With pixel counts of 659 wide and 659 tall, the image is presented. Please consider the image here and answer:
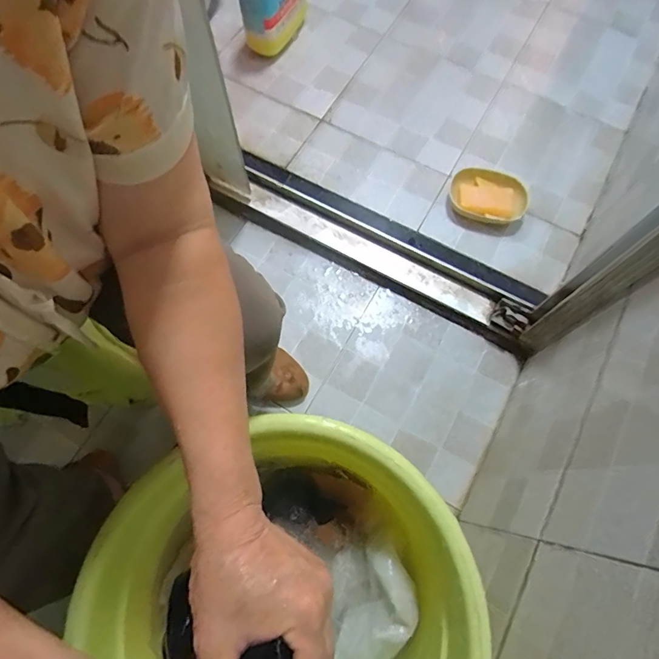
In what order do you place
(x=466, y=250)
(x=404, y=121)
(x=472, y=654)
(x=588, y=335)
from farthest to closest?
1. (x=404, y=121)
2. (x=466, y=250)
3. (x=588, y=335)
4. (x=472, y=654)

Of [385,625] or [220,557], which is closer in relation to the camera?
[220,557]

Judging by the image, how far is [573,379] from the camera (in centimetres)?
58.1

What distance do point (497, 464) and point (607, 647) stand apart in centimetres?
36.9

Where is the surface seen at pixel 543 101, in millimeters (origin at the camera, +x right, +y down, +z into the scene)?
(472, -504, 962)

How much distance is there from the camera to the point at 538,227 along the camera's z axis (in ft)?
2.891

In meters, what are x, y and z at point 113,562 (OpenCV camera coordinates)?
(-0.203, 0.220, 0.412)

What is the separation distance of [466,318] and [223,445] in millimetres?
601

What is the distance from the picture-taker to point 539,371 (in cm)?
70.4

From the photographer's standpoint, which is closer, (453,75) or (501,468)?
(501,468)

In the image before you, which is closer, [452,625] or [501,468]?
[452,625]

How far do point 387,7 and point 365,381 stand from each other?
3.009 feet

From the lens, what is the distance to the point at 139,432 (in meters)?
0.776

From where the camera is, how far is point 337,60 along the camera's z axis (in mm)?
1041

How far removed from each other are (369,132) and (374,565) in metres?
0.838

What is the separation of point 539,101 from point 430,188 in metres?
0.342

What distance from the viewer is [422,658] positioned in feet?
1.570

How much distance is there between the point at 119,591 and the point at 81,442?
0.411m

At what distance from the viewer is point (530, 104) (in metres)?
0.949

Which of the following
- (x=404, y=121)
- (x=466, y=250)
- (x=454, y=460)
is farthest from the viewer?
(x=404, y=121)

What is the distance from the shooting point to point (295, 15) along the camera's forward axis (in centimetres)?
100.5

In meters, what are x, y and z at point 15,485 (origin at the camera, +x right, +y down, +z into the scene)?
(-0.293, 0.146, 0.407)

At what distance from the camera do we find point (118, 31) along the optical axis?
203mm
